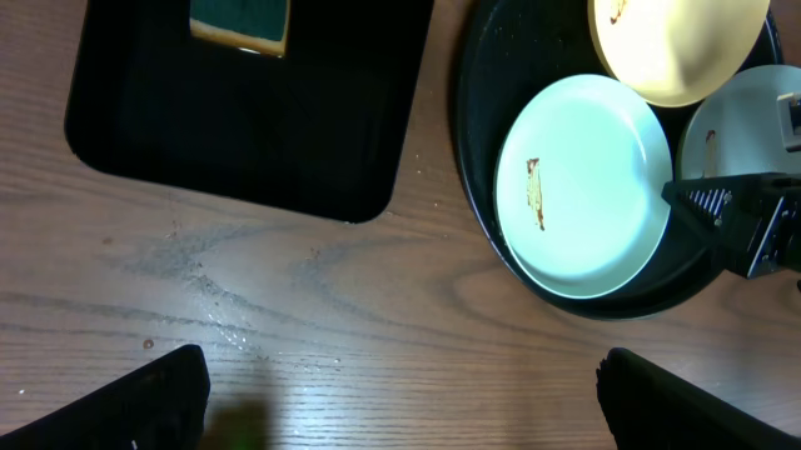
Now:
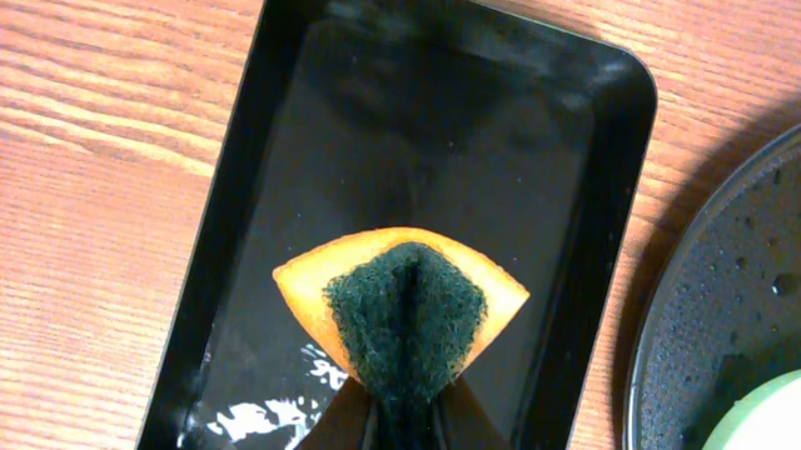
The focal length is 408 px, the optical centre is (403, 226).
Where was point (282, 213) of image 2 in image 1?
out of view
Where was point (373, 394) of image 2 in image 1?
on the gripper
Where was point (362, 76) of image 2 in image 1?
out of view
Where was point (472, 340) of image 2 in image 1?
moved
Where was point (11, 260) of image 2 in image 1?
out of view
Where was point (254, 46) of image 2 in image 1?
out of view
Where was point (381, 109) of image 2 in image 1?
out of view
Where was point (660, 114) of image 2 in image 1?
out of view
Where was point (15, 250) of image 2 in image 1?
out of view
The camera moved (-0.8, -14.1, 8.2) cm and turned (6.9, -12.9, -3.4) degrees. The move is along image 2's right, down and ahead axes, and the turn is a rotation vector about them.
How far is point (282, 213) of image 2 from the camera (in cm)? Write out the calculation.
Match in image 1: out of view, so can't triangulate
Depth ≈ 21.6 cm
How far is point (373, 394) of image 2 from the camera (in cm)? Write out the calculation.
Match in image 1: it moves with the camera, so can't triangulate
Depth ≈ 7.3 cm
